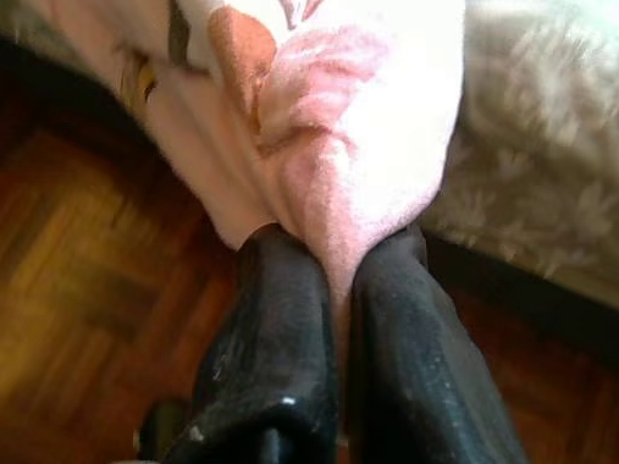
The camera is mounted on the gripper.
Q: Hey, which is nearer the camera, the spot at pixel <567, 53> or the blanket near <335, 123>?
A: blanket near <335, 123>
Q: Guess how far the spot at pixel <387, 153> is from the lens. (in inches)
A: 3.1
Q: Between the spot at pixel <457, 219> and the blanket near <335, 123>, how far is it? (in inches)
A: 18.2
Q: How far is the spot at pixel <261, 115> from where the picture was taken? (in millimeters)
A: 90
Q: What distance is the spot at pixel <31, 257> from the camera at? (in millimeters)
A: 665
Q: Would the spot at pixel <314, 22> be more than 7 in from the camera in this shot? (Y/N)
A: N.
